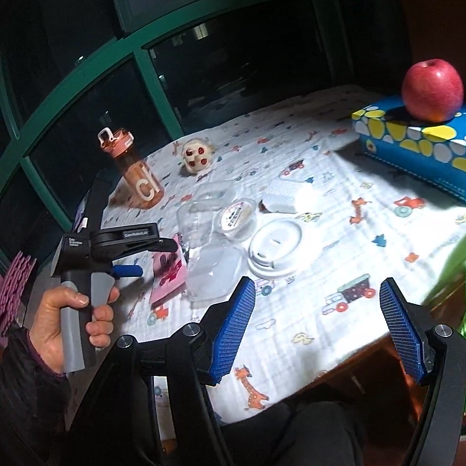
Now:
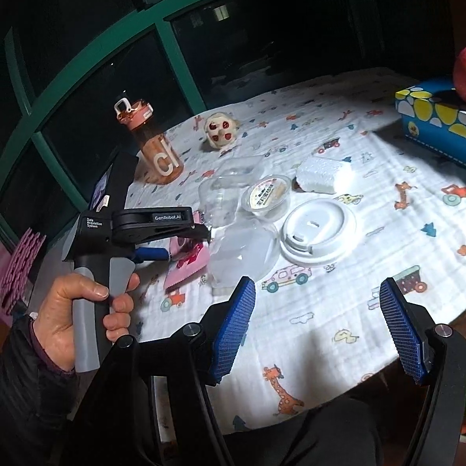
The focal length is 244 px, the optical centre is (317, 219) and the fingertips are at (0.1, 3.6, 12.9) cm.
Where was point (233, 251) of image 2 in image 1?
[206, 268]
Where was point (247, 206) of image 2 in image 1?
[219, 228]
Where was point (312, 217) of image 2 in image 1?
[274, 235]
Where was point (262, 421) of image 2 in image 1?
[235, 415]
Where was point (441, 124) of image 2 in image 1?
[393, 141]
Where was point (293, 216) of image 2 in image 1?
[258, 235]
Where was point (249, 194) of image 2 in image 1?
[221, 216]
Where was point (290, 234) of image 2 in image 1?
[255, 251]
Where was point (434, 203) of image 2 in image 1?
[386, 215]
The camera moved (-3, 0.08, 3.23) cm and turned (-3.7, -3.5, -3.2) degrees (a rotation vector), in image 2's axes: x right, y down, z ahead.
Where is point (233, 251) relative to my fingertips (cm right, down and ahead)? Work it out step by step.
Same point in image 1: (206, 268)
Lens distortion: too large to triangulate
Depth by eye ≈ 27.9 cm
Right of the camera ≈ -10.1 cm
Down from the camera ≈ 3.8 cm
Offset = (right, down, depth) − fingertips = (-10.1, 3.8, 27.9) − (0.1, 3.6, 12.9) = (-10.2, 0.2, 15.0) cm
Is that point where the fingertips would close? no
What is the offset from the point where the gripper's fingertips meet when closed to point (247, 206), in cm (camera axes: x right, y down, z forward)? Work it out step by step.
Same point in image 1: (219, 228)
Lens distortion: too large to triangulate
Depth by eye ≈ 30.9 cm
Right of the camera ≈ -9.2 cm
Down from the camera ≈ -1.7 cm
Offset = (right, down, depth) − fingertips = (-9.2, -1.7, 30.9) − (0.1, 3.6, 12.9) = (-9.3, -5.3, 18.0) cm
Is that point where the fingertips would close? no
